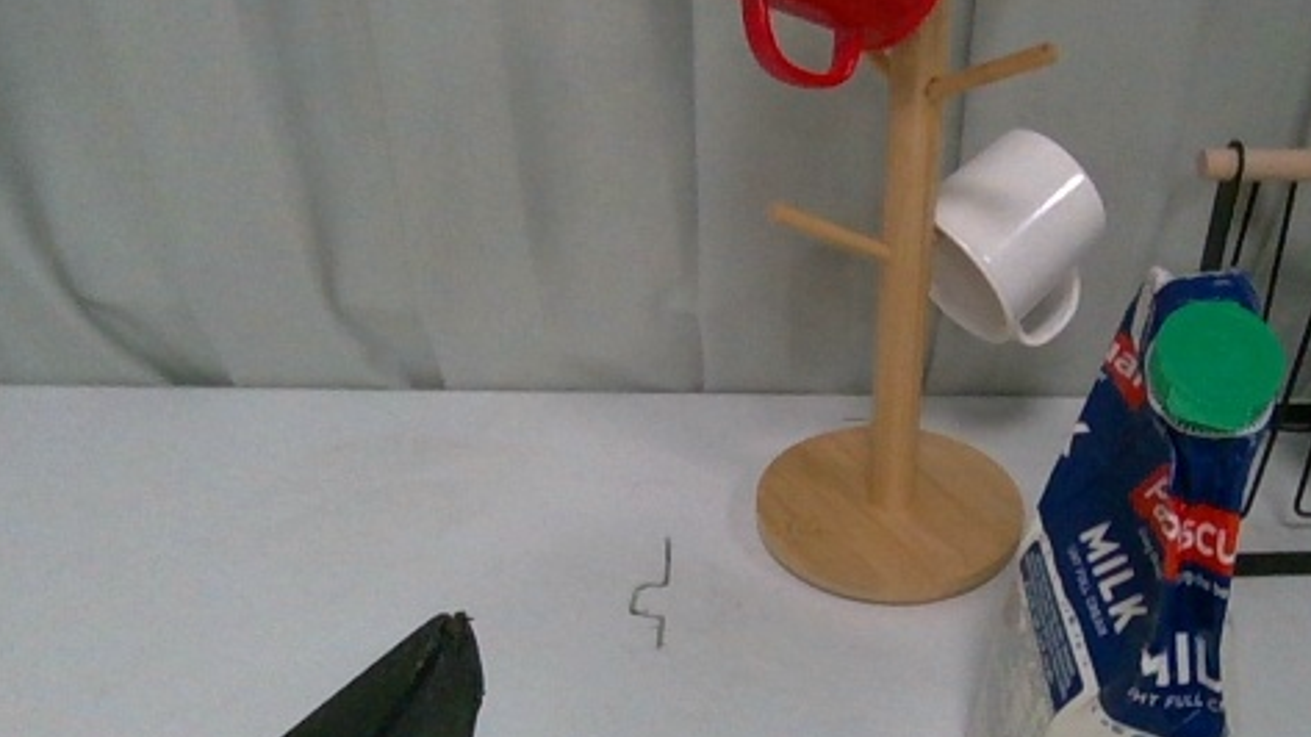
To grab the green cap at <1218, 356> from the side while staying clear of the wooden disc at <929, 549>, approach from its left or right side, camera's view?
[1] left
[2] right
2
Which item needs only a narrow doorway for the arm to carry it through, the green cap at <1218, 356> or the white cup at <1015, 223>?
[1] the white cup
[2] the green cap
2
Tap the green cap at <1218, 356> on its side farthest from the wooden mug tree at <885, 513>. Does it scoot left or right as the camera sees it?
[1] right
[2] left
2
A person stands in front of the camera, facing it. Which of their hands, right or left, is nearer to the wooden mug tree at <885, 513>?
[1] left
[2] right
1
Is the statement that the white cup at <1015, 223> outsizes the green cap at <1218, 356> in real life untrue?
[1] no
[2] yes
1
